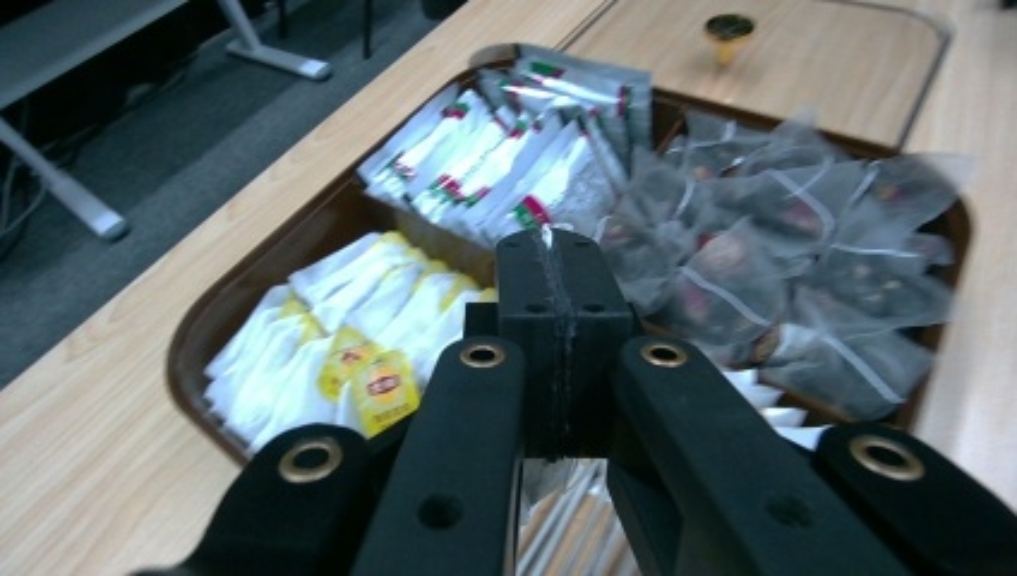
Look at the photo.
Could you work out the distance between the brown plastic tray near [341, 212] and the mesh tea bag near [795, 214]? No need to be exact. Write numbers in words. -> twenty-one centimetres
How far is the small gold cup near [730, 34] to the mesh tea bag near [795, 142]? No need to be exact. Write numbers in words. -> sixteen centimetres
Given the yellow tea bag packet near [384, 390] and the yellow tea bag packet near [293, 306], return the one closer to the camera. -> the yellow tea bag packet near [384, 390]
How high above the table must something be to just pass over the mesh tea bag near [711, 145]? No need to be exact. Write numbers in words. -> seven centimetres
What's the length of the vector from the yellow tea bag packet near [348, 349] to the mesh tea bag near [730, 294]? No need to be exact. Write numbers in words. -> fifteen centimetres
